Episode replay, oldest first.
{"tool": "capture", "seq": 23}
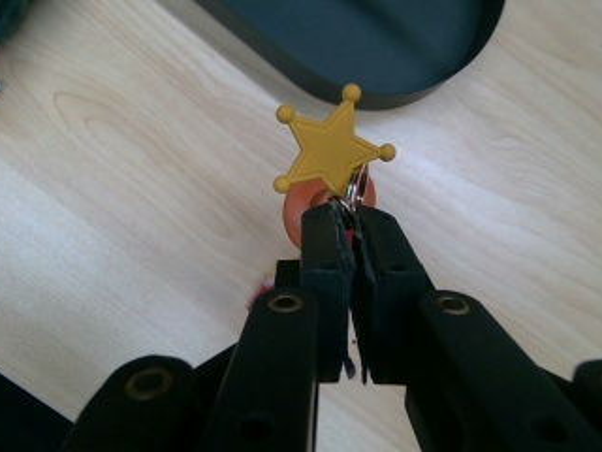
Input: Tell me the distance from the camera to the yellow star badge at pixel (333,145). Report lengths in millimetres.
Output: 126 millimeters
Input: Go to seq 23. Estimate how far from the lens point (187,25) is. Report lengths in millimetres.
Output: 239 millimeters
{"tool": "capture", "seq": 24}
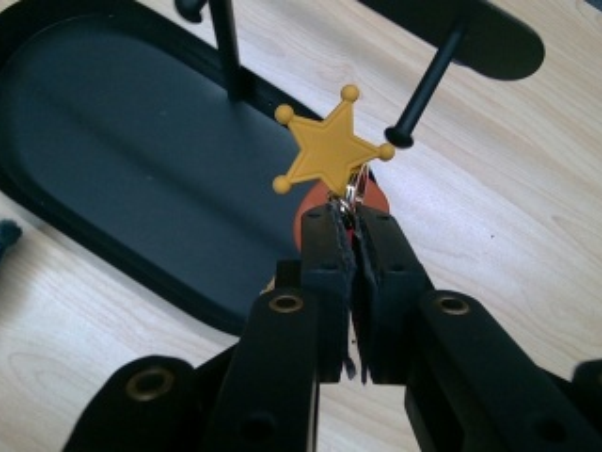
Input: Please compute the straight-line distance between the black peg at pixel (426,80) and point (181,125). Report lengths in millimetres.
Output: 215 millimeters
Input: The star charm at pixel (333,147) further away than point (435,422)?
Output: Yes
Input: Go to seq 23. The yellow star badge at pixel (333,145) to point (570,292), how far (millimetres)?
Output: 226 millimeters
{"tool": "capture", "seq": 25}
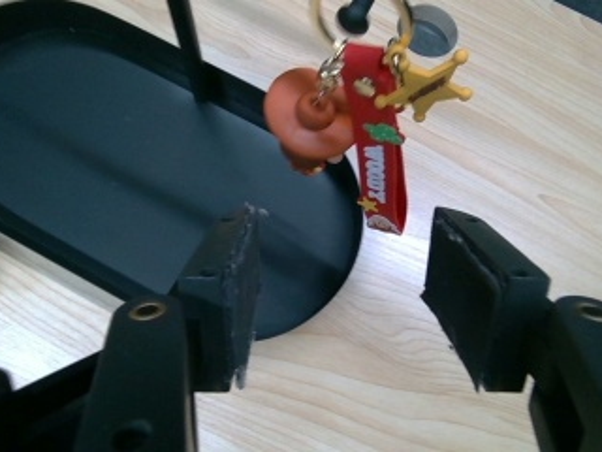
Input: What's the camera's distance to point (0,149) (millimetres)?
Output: 274 millimeters
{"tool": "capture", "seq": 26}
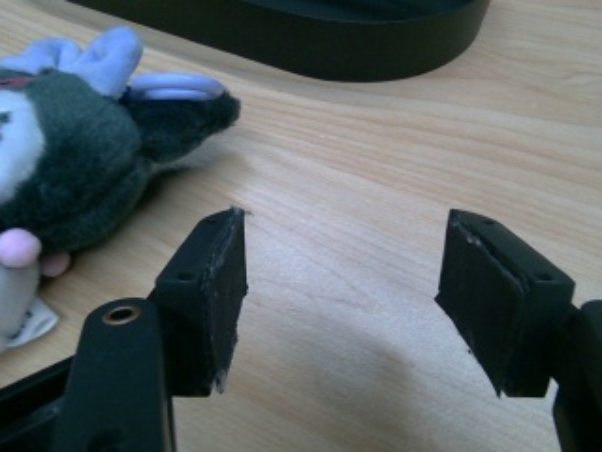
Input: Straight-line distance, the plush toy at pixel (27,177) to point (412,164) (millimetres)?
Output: 130 millimeters
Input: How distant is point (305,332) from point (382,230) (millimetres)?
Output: 47 millimeters
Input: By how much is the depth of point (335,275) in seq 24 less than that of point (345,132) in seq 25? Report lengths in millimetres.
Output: 83 millimeters
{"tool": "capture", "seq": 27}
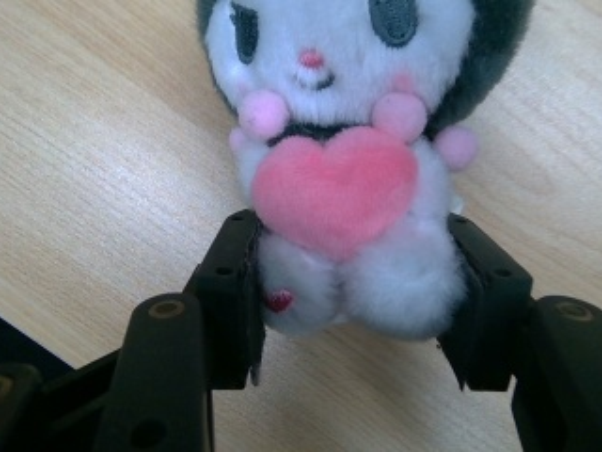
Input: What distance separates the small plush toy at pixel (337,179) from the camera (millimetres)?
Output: 75 millimeters
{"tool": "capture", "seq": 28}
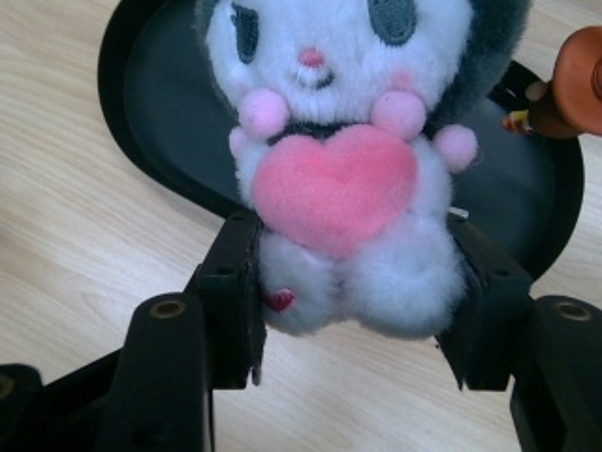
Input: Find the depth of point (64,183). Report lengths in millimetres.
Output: 279 millimeters
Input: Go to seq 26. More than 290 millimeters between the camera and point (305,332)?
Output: No
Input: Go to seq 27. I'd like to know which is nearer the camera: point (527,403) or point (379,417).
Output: Point (527,403)
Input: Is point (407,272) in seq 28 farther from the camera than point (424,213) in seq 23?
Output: No
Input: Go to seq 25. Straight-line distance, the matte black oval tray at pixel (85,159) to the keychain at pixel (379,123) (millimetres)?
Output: 213 millimeters
